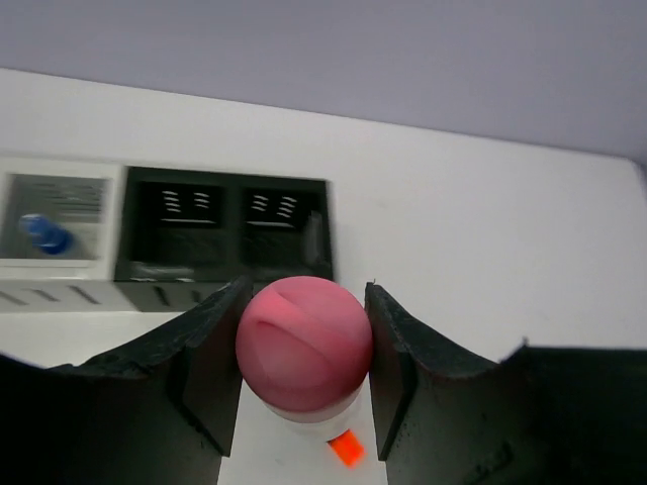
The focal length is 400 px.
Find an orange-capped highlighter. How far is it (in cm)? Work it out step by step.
Position in the image: (347, 445)
Endpoints: (340, 437), (358, 462)
Size in pixels = √((358 − 340)² + (462 − 437)²) = 31 px
Real size ≈ 3.1 cm
Depth = focal length × real size / size in pixels = 400 × 3.1 / 31 = 40.0 cm
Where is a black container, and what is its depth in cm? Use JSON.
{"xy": [198, 229], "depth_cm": 45.3}
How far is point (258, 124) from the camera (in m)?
0.56
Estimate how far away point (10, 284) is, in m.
0.31
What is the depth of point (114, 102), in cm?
51.3
